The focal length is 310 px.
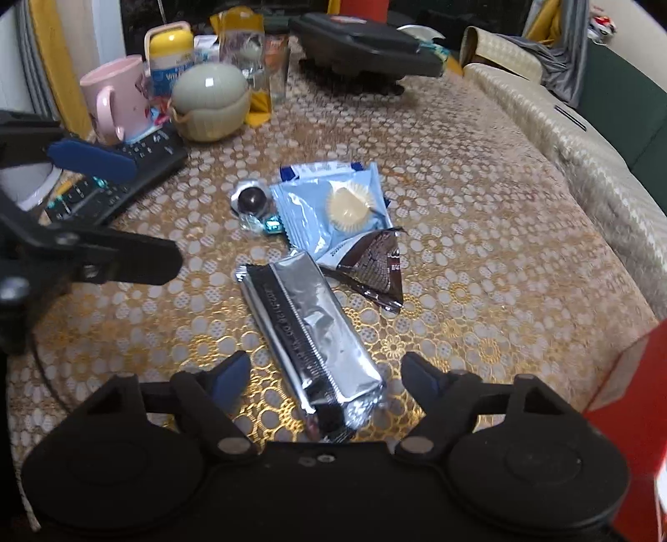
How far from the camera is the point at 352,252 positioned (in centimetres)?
18.9

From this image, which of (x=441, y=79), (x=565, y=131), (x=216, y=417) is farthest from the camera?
(x=565, y=131)

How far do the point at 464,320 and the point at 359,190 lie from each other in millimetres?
119

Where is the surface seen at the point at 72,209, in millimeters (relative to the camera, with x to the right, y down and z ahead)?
(-231, -68, 204)

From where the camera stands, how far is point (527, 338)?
20.1cm

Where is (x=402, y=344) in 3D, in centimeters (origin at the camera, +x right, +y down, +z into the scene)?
(4.7, 3.8, 19.0)

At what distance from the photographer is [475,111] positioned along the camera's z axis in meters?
0.436

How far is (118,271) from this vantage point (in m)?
0.086

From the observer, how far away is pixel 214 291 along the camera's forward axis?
7.72 inches

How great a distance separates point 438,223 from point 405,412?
164mm

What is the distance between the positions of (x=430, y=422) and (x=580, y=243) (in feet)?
1.179

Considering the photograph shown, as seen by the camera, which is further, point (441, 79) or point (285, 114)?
point (441, 79)

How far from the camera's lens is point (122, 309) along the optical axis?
179mm

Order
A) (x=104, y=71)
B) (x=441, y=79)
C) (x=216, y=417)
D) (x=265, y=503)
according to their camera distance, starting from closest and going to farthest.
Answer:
(x=265, y=503) < (x=216, y=417) < (x=104, y=71) < (x=441, y=79)

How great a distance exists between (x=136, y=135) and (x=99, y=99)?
0.264 feet

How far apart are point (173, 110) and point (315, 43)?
0.789ft

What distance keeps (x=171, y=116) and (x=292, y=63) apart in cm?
32.8

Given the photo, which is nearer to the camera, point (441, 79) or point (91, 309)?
point (91, 309)

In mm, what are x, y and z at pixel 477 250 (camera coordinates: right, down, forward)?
(129, -29, 244)

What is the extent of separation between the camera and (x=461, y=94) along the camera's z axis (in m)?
0.483

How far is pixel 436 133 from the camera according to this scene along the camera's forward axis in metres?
0.355

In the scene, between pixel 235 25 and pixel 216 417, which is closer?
pixel 216 417

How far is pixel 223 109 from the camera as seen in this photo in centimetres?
25.1
